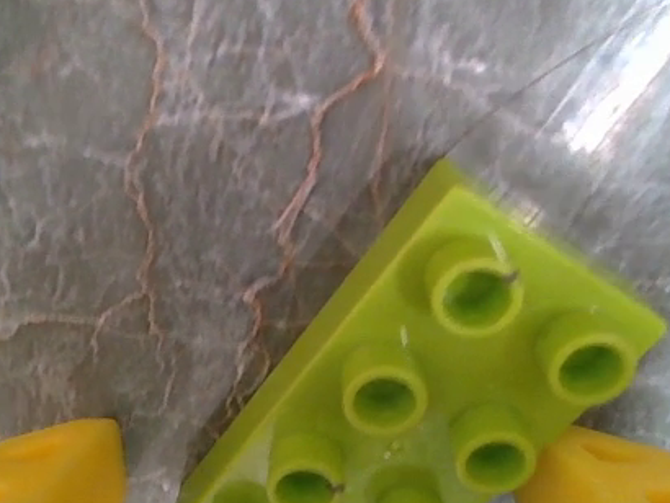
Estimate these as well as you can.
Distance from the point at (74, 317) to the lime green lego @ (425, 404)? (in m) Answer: 0.046 metres
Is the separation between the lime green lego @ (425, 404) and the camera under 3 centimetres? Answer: no
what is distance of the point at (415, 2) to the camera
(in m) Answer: 0.067 metres
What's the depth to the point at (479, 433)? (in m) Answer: 0.076 metres
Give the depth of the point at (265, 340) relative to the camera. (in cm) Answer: 8.6 centimetres
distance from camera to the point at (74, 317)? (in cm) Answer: 8.4 centimetres
